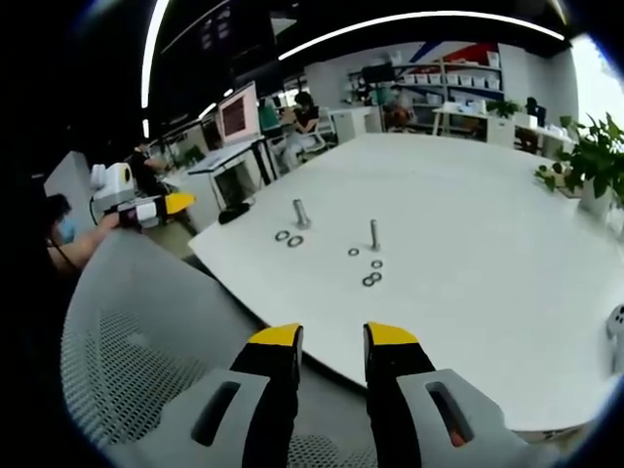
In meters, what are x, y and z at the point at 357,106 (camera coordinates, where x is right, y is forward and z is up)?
(0.777, 4.327, 3.087)

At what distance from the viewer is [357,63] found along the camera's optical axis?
458.6 centimetres

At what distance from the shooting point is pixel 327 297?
0.305 metres

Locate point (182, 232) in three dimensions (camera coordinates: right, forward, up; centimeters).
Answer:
(-210.8, 253.5, 1.3)

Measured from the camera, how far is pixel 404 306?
261 mm

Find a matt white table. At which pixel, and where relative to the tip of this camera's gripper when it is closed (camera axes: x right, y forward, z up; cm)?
[468, 223], offset (28.8, 23.1, 7.6)

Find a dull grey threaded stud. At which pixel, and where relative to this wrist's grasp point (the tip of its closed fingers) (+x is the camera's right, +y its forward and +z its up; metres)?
(374, 234), offset (0.072, 0.215, 0.054)

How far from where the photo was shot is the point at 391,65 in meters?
2.912

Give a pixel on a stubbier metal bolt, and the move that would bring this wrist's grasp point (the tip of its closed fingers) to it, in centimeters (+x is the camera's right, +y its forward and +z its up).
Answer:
(300,213), offset (-6.5, 32.4, 10.0)

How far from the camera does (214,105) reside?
155.49 inches

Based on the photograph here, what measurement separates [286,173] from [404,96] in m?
3.793

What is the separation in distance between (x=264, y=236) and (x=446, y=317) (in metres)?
0.413

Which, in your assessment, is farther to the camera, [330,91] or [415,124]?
[330,91]

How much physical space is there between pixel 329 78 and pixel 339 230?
260.46 inches

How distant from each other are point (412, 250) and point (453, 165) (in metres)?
0.490

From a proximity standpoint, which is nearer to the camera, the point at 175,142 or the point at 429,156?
the point at 429,156

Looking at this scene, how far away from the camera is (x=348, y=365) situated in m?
0.213

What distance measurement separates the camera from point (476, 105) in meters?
2.030

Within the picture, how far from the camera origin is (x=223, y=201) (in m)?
2.059

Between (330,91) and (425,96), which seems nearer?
(425,96)
